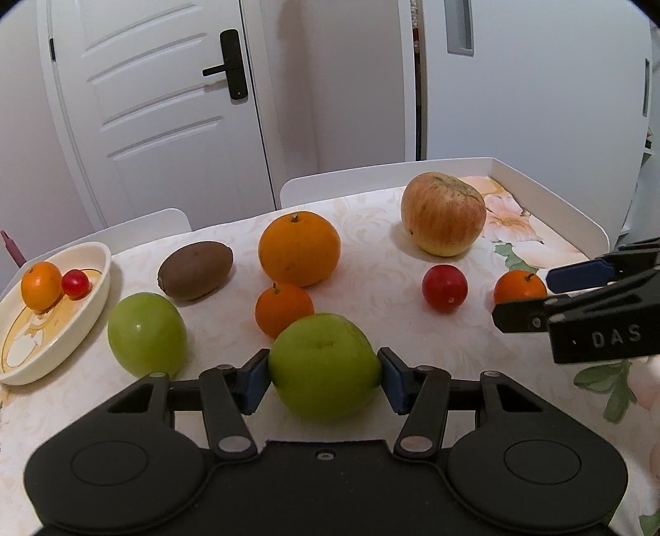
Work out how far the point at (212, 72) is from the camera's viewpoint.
roughly 81.7 centimetres
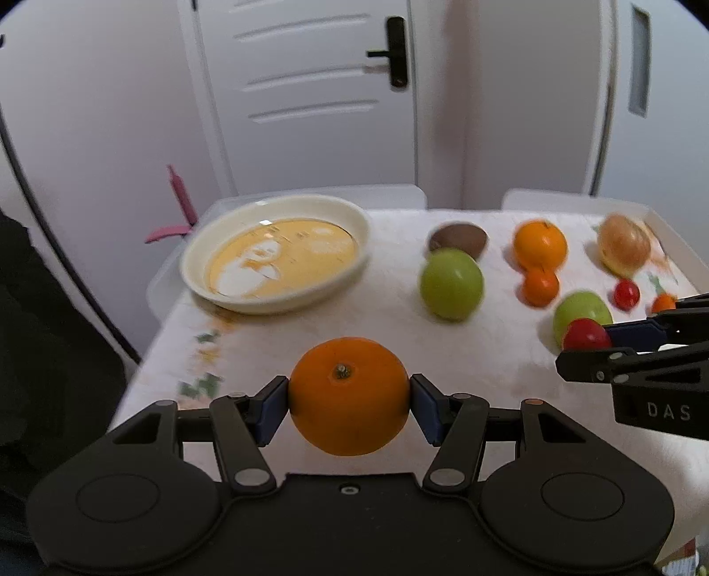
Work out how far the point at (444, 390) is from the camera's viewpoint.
roughly 22.0 centimetres
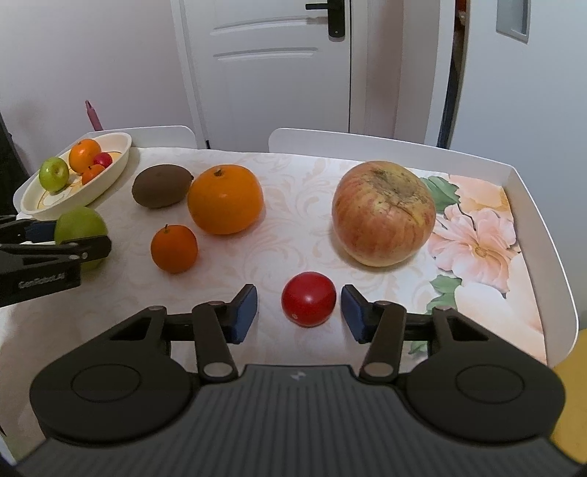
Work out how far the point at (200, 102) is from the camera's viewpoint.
roughly 125.3 centimetres
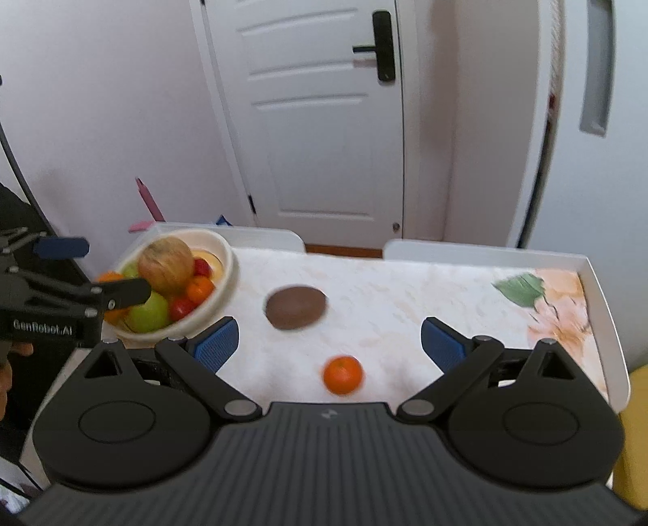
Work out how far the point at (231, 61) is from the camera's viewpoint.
roughly 105.4 centimetres
